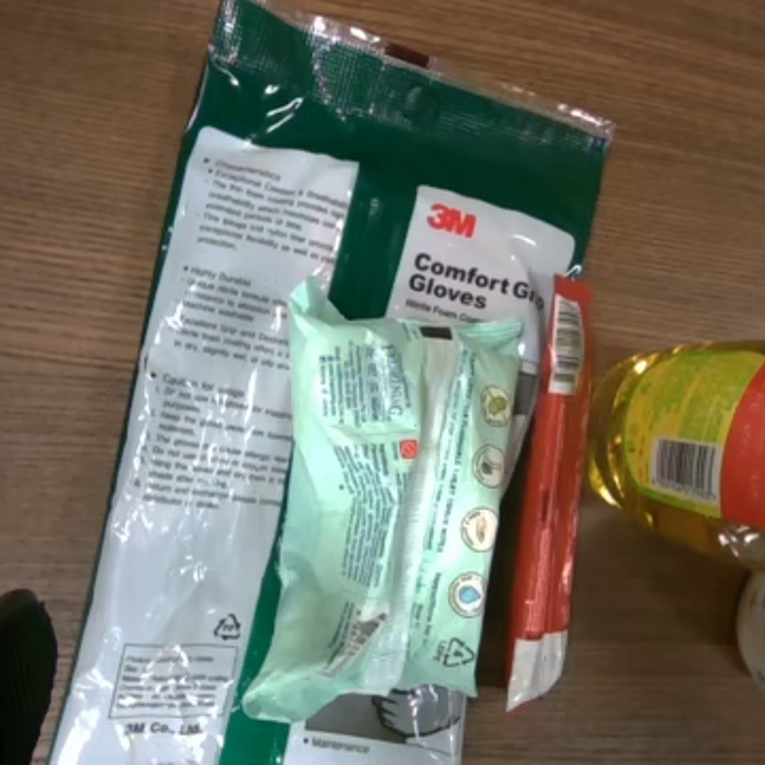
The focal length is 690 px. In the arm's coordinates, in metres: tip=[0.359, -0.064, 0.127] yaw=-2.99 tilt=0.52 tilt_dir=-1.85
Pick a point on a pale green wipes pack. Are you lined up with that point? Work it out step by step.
Pale green wipes pack: at (394, 511)
Spot straight below the gripper: (327, 505)
Error right in the image ≈ 0.017 m
Error up in the image ≈ -0.001 m
Image right, in the arm's axes = (cos(yaw), sin(yaw)) = (cos(-2.99), sin(-2.99)) = (-0.989, -0.151)
Image up, in the arm's axes = (-sin(yaw), cos(yaw)) = (0.151, -0.989)
Move = error right × image right + error up × image up = 0.017 × (-0.989, -0.151) + (-0.001) × (0.151, -0.989) = (-0.017, -0.002) m
Goal = tip + move = (0.359, -0.064) + (-0.017, -0.002) = (0.342, -0.066) m
Length of the move = √((-0.017)² + (-0.002)²) = 0.017 m
Lined up (within 0.02 m)? 0.017 < 0.02, so yes
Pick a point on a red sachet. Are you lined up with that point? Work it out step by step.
Red sachet: at (551, 489)
Spot straight below the gripper: (327, 505)
Error right in the image ≈ 0.077 m
Error up in the image ≈ -0.001 m
Image right, in the arm's axes = (cos(yaw), sin(yaw)) = (cos(-2.99), sin(-2.99)) = (-0.989, -0.151)
Image up, in the arm's axes = (-sin(yaw), cos(yaw)) = (0.151, -0.989)
Move = error right × image right + error up × image up = 0.077 × (-0.989, -0.151) + (-0.001) × (0.151, -0.989) = (-0.076, -0.011) m
Goal = tip + move = (0.359, -0.064) + (-0.076, -0.011) = (0.283, -0.075) m
Length of the move = √((-0.076)² + (-0.011)²) = 0.077 m
Lined up (within 0.02 m)? 0.077 ≥ 0.02, so no
